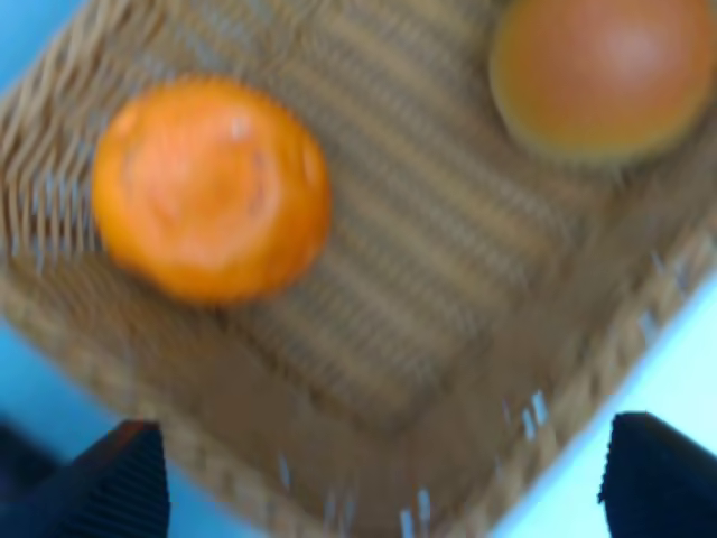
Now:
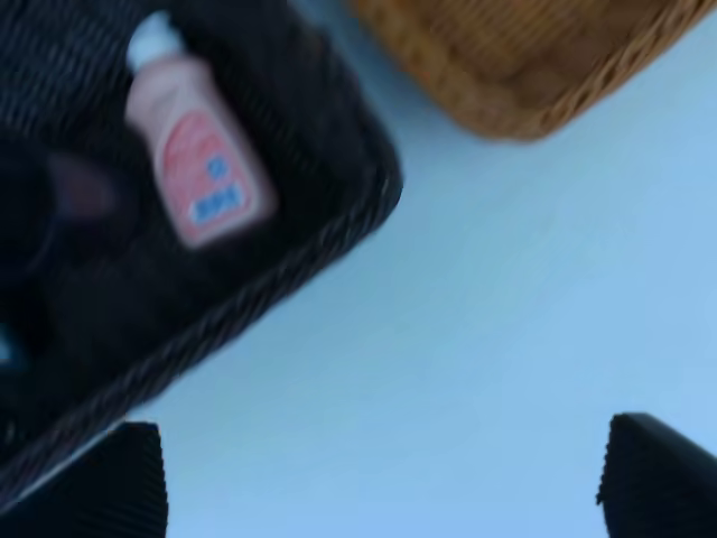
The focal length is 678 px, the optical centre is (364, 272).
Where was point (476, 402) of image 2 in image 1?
out of view
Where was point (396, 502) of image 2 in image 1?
out of view
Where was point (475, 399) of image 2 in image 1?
out of view
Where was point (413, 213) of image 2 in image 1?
out of view
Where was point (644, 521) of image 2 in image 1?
on the gripper
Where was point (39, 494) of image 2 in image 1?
on the gripper
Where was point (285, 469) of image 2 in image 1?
out of view
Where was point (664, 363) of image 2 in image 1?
out of view
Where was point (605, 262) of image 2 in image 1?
out of view
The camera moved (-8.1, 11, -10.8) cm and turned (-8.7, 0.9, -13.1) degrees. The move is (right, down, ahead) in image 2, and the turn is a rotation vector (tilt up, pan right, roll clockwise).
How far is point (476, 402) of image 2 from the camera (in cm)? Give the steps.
Match in image 1: out of view, so can't triangulate
Depth ≈ 35.9 cm
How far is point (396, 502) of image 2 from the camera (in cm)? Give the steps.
Match in image 1: out of view, so can't triangulate
Depth ≈ 36.5 cm
